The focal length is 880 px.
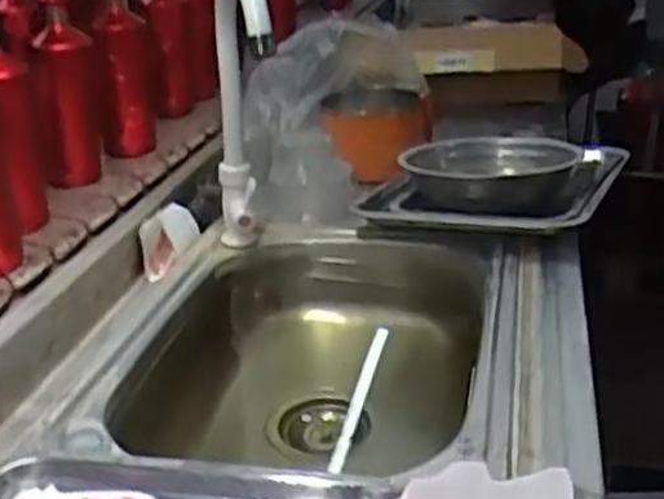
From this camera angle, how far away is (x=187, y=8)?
1266mm

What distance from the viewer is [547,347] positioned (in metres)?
0.744

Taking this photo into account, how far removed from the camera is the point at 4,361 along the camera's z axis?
0.712 metres

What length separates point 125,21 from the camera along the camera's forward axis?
1076 millimetres

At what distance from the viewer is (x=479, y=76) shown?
143.5 centimetres

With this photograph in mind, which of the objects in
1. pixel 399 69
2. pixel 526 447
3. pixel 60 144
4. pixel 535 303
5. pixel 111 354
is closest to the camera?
pixel 526 447

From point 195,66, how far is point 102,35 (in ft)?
0.815

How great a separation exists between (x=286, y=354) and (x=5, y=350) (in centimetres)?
28.7

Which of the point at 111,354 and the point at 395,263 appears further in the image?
the point at 395,263

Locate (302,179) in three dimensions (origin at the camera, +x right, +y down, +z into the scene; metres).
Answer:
(-0.033, -0.081, 1.006)

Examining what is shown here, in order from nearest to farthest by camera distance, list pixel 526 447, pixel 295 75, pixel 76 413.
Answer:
pixel 526 447 < pixel 76 413 < pixel 295 75

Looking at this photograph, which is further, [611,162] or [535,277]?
[611,162]

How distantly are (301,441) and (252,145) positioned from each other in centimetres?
35.9

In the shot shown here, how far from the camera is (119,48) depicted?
3.599 ft

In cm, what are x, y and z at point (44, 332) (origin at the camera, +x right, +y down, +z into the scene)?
(-25.3, 7.3, 76.8)

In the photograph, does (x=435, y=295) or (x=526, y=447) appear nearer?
(x=526, y=447)

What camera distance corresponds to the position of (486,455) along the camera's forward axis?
614 millimetres

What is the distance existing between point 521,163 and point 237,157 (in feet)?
1.194

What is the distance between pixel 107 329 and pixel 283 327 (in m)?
0.179

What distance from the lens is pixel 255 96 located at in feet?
3.553

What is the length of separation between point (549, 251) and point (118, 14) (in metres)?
0.588

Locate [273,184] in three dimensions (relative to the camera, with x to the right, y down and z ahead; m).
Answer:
(-0.068, -0.075, 1.012)

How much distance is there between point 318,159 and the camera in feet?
3.331
